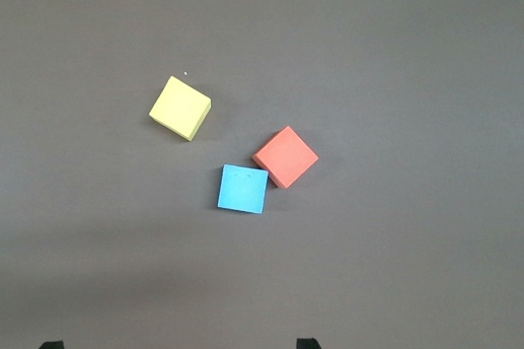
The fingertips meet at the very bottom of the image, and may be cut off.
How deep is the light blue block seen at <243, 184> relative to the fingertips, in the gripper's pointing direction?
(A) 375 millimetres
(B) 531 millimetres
(A)
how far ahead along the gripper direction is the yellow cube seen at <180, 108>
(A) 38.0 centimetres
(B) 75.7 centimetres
(A)
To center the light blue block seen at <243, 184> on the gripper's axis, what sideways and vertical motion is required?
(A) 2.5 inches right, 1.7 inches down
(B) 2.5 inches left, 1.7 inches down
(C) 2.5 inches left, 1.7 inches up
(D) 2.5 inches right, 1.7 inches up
(D)
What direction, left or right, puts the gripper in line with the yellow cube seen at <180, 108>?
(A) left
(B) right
(A)
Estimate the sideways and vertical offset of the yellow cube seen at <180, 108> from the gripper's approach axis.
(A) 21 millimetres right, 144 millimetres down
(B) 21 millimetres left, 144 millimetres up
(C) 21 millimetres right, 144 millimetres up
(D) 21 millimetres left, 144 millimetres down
(B)
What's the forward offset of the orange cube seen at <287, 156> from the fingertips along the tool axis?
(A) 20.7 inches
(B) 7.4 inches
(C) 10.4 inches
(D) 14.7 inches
(D)
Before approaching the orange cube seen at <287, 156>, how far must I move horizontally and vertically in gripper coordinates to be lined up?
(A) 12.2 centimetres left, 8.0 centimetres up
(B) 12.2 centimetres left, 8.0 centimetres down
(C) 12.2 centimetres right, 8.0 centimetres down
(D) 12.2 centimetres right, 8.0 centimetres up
(D)
